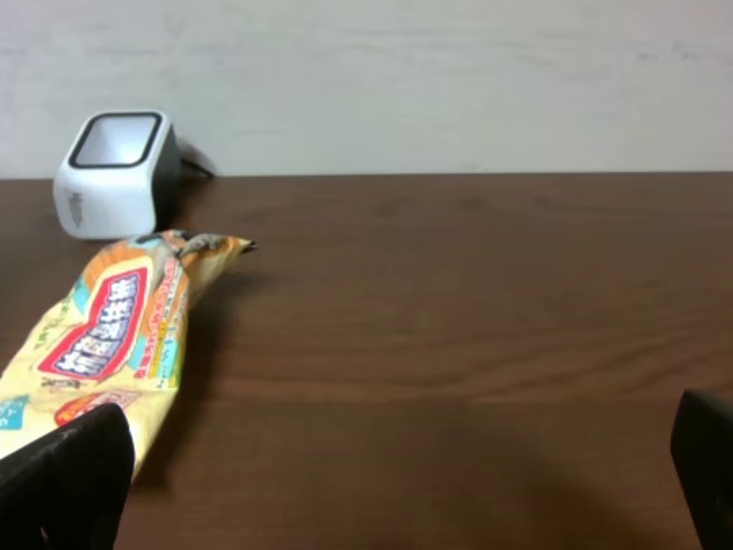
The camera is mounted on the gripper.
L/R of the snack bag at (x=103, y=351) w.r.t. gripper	left
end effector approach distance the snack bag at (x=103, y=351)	18.4 centimeters
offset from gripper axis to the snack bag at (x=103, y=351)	left by 16.9 centimeters, then down by 10.9 centimeters
